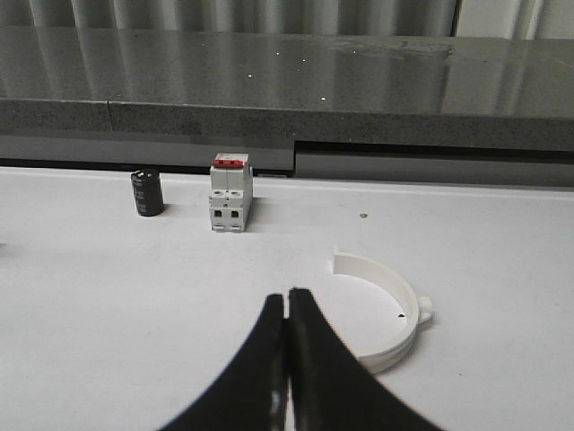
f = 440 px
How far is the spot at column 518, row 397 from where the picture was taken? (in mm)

Close to 299mm.

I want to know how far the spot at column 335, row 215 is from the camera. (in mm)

The depth is 508mm.

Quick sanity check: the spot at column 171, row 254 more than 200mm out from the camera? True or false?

true

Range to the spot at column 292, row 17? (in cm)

The depth is 106.3cm.

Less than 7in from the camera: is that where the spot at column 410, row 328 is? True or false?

false

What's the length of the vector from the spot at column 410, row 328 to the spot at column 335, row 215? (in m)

Close to 0.201m.

